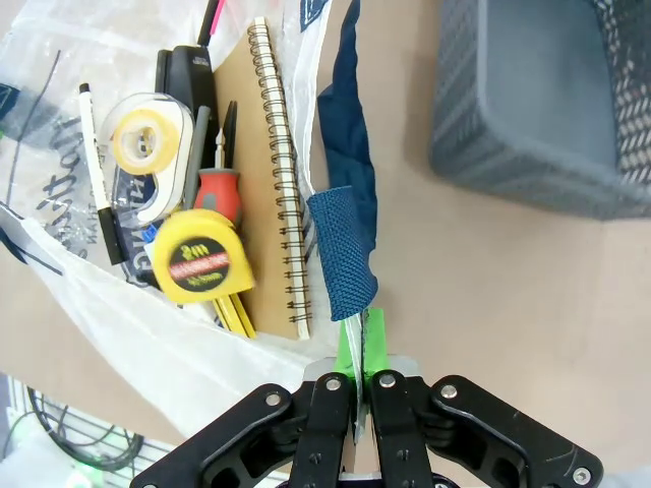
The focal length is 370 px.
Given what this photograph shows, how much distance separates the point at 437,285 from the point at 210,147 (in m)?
0.226

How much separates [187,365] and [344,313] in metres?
0.244

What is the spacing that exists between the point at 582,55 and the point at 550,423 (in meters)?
0.422

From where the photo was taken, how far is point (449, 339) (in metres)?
0.325

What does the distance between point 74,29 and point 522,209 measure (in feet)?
1.815

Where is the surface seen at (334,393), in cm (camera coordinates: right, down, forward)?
(0.2, 4.0, 9.9)

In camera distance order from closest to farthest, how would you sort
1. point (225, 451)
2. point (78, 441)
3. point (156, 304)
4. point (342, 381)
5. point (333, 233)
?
point (225, 451) < point (342, 381) < point (333, 233) < point (156, 304) < point (78, 441)

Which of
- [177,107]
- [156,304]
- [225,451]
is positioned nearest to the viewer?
[225,451]

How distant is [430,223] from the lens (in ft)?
1.061

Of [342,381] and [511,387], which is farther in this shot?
[511,387]

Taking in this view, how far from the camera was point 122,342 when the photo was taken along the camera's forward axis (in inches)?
12.84

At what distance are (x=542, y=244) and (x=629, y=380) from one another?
23.3 cm

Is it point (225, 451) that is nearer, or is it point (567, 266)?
point (225, 451)

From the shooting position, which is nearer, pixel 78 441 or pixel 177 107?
pixel 177 107

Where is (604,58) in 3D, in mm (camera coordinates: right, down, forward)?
(336, -233, 309)

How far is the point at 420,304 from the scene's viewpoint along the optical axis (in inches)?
12.76

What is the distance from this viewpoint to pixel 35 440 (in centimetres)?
45.7

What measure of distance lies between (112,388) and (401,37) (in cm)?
47.4

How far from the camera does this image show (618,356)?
326 millimetres

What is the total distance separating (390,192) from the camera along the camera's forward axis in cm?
32.3

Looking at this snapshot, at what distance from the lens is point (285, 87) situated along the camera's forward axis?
203mm

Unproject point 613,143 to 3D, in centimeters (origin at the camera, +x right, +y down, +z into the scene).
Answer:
(32.4, -12.1, 31.3)

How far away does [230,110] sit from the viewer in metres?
0.242
